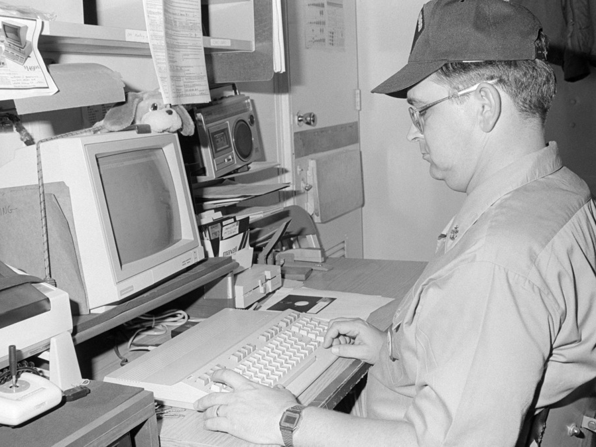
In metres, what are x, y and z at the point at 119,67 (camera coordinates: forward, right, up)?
(1.82, -0.50, 0.43)

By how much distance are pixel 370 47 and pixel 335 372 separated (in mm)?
2299

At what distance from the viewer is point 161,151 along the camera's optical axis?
1521 mm

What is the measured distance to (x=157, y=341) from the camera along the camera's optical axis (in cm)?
155

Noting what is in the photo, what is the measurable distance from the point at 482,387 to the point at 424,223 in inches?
98.0

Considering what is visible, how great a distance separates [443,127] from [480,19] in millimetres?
189

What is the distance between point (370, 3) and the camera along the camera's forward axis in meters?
3.21

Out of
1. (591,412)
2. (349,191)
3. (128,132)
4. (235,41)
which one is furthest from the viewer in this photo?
(349,191)

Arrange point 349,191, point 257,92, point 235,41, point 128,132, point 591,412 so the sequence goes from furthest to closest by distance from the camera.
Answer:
point 349,191 → point 257,92 → point 235,41 → point 128,132 → point 591,412

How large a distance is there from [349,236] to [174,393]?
2.13 meters

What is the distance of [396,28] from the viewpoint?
3.18m

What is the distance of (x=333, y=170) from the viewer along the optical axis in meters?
2.96

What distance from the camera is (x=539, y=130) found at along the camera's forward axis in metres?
1.08

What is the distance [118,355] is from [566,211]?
100 centimetres

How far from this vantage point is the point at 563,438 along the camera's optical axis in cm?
110

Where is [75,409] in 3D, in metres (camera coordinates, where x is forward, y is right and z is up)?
(0.99, -0.34, -0.28)

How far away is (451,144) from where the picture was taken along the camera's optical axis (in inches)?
43.6

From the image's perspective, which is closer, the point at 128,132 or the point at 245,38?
the point at 128,132

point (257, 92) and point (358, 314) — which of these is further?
point (257, 92)

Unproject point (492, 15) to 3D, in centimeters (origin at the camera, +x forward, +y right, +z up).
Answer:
(109, 33, 35)

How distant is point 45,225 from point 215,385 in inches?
17.5

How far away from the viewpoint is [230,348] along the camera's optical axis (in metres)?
1.33
